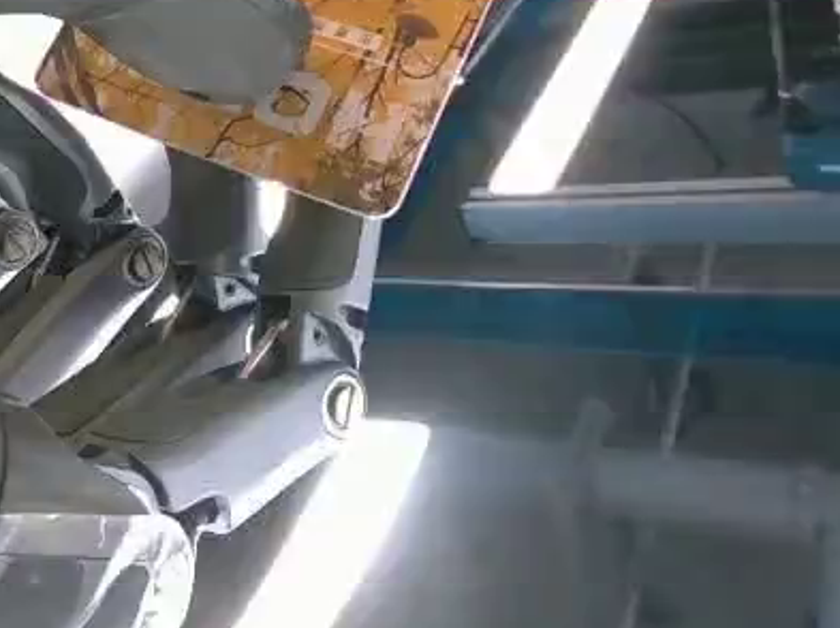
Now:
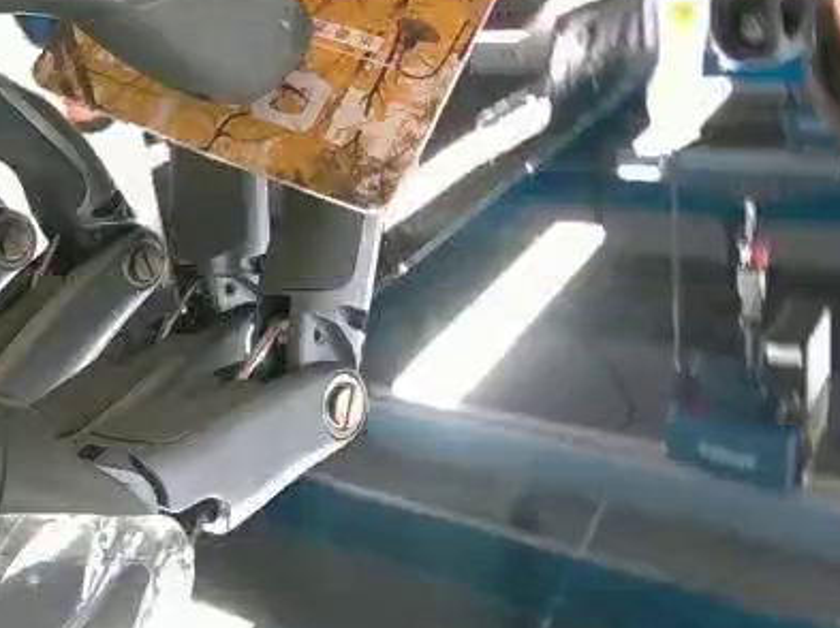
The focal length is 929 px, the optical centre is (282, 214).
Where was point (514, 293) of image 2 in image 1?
[578, 72]
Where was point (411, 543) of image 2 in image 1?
[552, 321]
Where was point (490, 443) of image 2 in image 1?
[597, 215]
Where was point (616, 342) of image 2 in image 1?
[686, 97]
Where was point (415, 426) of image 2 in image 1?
[520, 215]
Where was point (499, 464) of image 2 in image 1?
[613, 233]
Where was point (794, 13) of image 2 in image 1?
out of view
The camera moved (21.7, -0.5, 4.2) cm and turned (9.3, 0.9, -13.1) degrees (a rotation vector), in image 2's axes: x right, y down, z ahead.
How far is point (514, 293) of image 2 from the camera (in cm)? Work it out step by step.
Match in image 1: (578, 72)
Lens distortion: small
Without the rotation = (578, 72) rotated by (-9.3, -0.9, 13.1) degrees = (568, 291)
Shift in x = 568 - 514 = 54 px
Pixels from centre = 568 - 282 = 286 px
Depth = (focal length × move right - pixels from centre × move ahead) / shift = (929 × 21.7 - 286 × 4.2) / 54 = (20159.3 - 1201.2) / 54 = 18958.1 / 54 = 351.1 cm
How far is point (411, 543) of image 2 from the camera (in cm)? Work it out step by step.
Match in image 1: (552, 321)
Lens distortion: small
Without the rotation = (552, 321) rotated by (-9.3, -0.9, 13.1) degrees = (496, 536)
Shift in x = 496 - 411 = 85 px
Pixels from centre = 496 - 282 = 214 px
Depth = (focal length × move right - pixels from centre × move ahead) / shift = (929 × 21.7 - 214 × 4.2) / 85 = (20159.3 - 898.8) / 85 = 19260.5 / 85 = 226.6 cm
